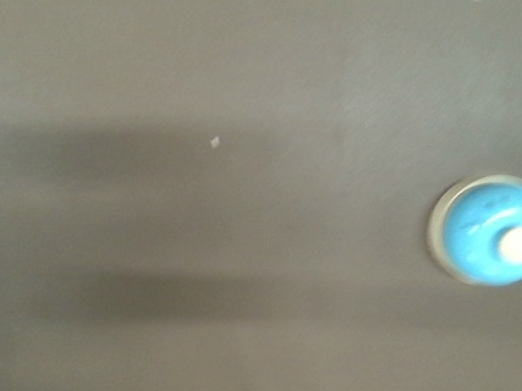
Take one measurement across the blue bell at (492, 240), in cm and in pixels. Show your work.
Physical size: about 6.3 cm
Edges: (492, 175), (492, 285)
Size in pixels = 285 - 175 = 110 px
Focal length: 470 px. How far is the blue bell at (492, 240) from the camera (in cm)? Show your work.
Distance = focal length * physical size / size in pixels = 470 * 6.3 / 110 = 26.9 cm
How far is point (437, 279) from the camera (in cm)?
29.4
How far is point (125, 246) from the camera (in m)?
0.293
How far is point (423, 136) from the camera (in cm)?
27.5
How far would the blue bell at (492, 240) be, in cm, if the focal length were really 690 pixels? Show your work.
Distance = focal length * physical size / size in pixels = 690 * 6.3 / 110 = 39.5 cm
